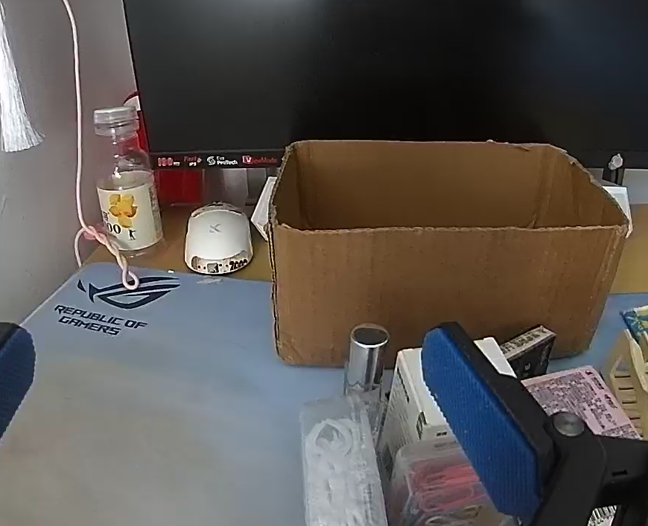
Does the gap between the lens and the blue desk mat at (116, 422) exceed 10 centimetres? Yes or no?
yes
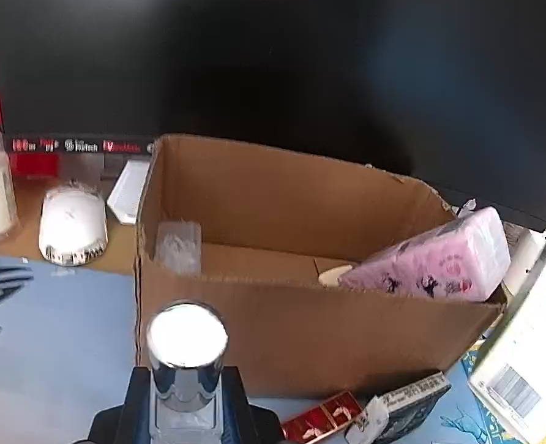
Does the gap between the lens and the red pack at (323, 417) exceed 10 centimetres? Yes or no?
yes
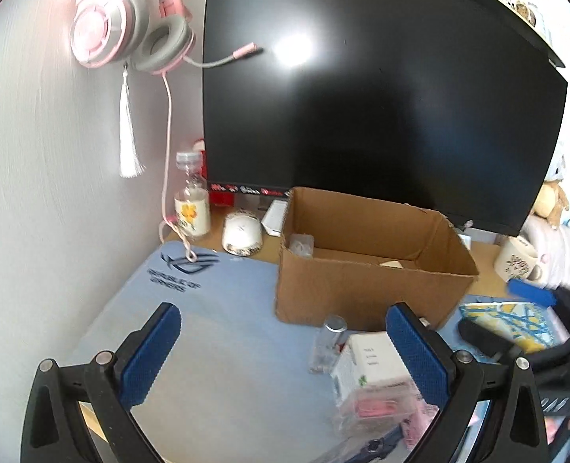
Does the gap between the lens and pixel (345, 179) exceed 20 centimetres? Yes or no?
yes
